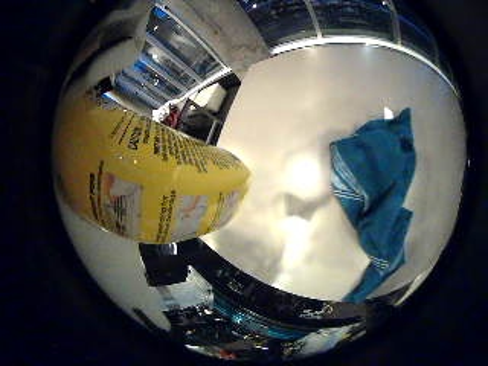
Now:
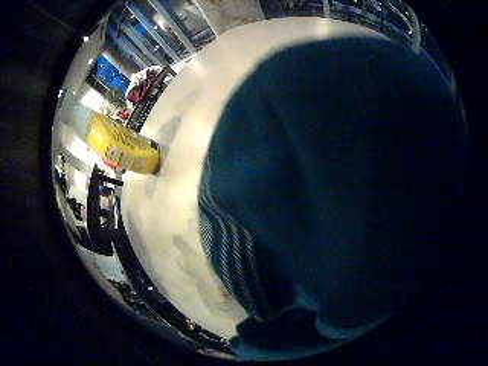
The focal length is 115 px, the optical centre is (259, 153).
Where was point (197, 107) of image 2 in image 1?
[288, 139]
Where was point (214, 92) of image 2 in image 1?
[295, 128]
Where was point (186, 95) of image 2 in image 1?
[267, 130]
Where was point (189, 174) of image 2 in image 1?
[307, 175]
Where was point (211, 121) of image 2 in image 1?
[306, 146]
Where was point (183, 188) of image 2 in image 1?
[305, 183]
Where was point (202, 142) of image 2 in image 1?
[307, 158]
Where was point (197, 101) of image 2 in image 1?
[284, 135]
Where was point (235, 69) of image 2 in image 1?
[301, 111]
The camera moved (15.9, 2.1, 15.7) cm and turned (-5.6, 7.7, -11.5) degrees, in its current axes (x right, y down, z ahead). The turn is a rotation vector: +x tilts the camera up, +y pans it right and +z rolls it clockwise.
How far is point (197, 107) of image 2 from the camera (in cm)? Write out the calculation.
Match in image 1: (288, 139)
Lens distortion: too large to triangulate
Depth ≈ 17.9 cm
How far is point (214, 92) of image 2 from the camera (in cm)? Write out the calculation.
Match in image 1: (295, 128)
Lens distortion: too large to triangulate
Depth ≈ 17.8 cm
